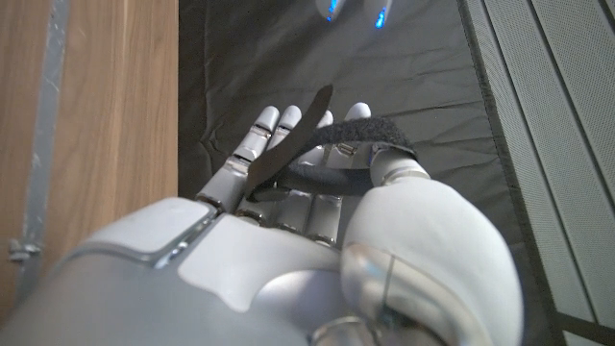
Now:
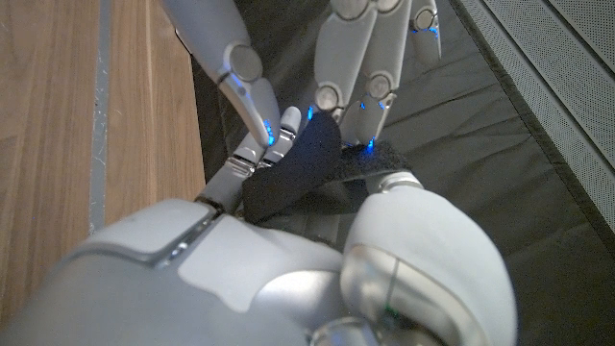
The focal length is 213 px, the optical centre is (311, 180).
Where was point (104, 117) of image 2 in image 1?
[62, 35]
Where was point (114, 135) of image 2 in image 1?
[74, 59]
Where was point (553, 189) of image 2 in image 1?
[503, 209]
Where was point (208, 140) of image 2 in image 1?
[186, 91]
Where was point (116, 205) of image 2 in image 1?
[69, 140]
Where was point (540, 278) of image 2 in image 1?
hidden
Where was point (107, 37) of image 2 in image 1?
out of view
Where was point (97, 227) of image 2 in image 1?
[43, 160]
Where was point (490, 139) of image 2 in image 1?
[463, 153]
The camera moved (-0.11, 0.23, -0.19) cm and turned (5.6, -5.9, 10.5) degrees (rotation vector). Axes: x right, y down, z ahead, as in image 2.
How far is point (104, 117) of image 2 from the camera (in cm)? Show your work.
Match in image 1: (62, 35)
Lens distortion: small, but non-square pixels can throw off triangulation
Estimated depth: about 32.6 cm
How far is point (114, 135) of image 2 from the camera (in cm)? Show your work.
Match in image 1: (74, 59)
Lens distortion: small, but non-square pixels can throw off triangulation
Estimated depth: about 33.6 cm
